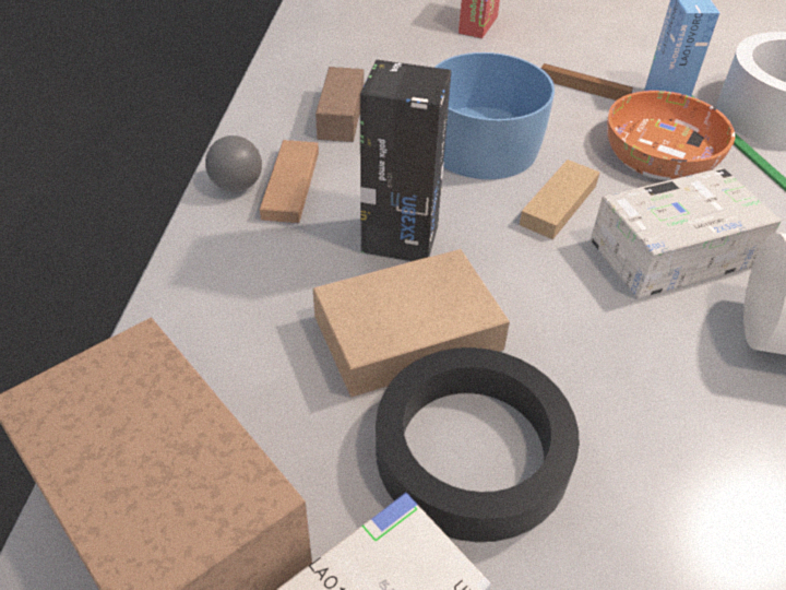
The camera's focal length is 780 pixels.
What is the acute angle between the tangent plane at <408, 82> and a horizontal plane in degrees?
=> 0°
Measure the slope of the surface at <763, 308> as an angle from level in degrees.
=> 90°
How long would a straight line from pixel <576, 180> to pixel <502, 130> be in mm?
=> 66 mm
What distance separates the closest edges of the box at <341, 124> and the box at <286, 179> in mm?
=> 18 mm
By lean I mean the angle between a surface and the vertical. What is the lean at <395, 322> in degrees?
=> 90°
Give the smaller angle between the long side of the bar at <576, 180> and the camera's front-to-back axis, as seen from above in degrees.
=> 33°
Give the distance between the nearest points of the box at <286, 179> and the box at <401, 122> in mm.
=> 49 mm
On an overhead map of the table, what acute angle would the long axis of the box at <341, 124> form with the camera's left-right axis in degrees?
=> 85°
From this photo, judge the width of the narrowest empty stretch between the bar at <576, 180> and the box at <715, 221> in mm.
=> 21 mm
